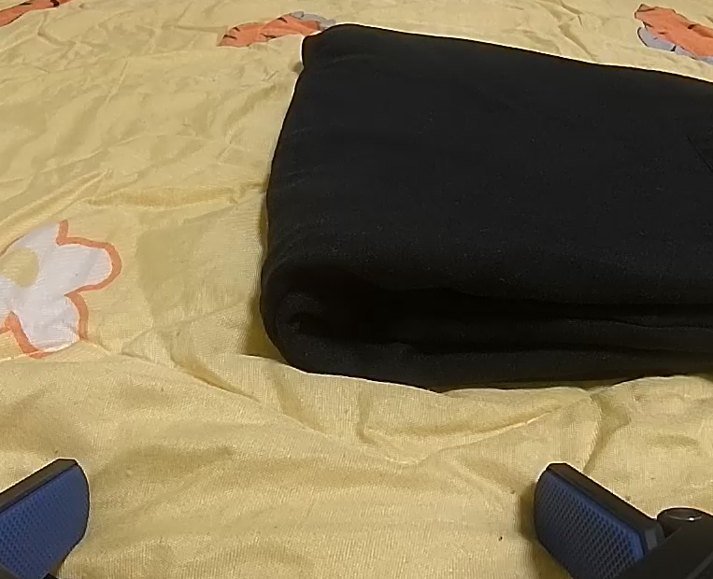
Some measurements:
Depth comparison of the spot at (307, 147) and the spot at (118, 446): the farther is the spot at (307, 147).
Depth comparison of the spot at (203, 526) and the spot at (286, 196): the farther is the spot at (286, 196).
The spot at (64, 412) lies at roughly 14.4 centimetres from the camera.
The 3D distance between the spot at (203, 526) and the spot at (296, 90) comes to 20.0 centimetres.
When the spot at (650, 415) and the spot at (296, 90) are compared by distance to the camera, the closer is the spot at (650, 415).
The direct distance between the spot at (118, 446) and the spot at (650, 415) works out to 12.5 centimetres.
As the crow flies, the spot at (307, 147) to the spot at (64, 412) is 12.6 centimetres.
